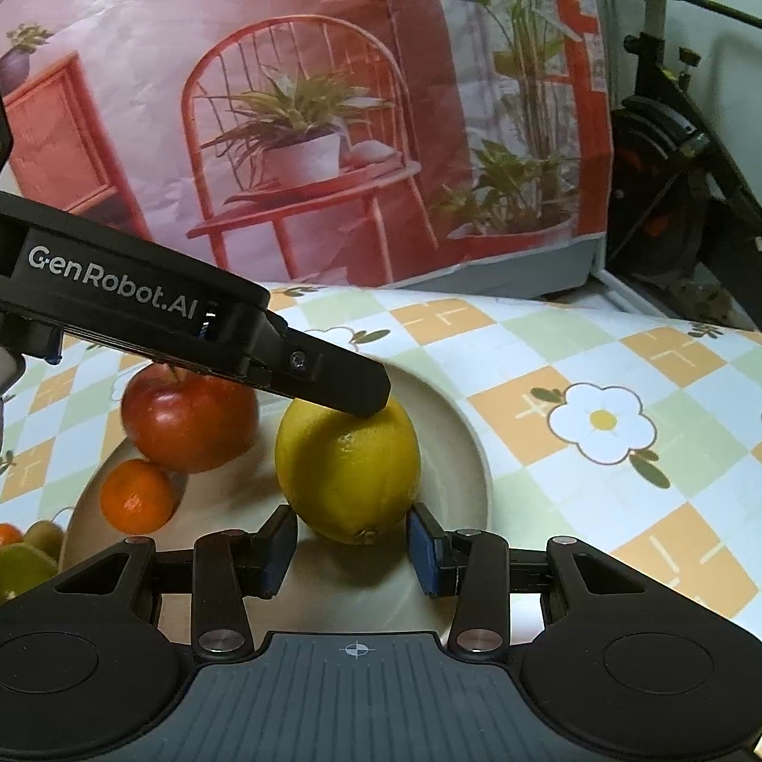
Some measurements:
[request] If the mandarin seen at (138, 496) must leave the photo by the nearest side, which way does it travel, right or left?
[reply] left
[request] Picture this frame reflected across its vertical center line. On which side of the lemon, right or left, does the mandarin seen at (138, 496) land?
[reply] right
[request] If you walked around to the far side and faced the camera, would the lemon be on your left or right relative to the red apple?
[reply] left
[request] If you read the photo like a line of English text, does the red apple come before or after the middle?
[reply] before
